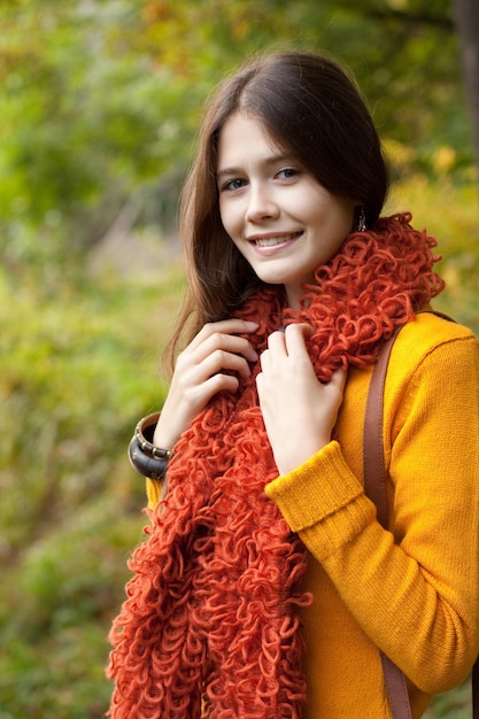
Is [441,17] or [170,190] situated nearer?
[441,17]

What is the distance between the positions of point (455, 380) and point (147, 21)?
5176 mm

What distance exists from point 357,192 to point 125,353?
6775 mm

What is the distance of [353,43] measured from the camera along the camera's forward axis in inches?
207

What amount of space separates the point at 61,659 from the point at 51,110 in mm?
4276

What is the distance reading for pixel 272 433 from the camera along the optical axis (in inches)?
60.6

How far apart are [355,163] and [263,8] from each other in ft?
13.0

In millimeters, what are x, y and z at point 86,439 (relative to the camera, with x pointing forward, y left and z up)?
(7562, 1360, -711)

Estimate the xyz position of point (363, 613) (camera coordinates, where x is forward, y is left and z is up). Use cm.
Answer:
(141, -21, -42)

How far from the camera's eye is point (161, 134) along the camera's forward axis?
6.72 meters

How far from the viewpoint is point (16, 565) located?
642 centimetres

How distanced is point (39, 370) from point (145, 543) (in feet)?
21.3

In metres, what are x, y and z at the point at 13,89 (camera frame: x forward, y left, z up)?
(6.45, 1.72, 2.05)

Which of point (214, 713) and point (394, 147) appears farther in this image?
point (394, 147)

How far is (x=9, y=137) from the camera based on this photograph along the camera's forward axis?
6.83 m

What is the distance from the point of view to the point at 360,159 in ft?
5.56

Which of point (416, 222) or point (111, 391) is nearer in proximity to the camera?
point (416, 222)

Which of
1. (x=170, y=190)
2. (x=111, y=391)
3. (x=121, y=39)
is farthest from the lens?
(x=170, y=190)

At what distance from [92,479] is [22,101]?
10.4 feet

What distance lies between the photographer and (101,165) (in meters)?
7.36

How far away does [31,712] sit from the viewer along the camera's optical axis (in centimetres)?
404

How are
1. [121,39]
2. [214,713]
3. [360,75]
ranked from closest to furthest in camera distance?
[214,713]
[360,75]
[121,39]

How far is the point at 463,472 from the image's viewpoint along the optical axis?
144 cm
